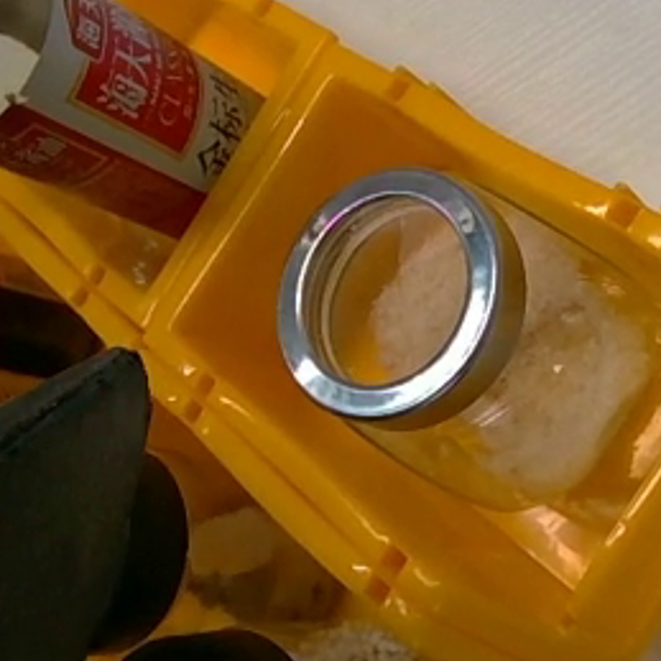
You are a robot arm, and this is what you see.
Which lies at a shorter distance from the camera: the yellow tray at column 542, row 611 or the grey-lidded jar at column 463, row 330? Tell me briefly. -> The grey-lidded jar, it seems.
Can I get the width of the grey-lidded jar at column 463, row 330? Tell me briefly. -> Close to 76 mm.
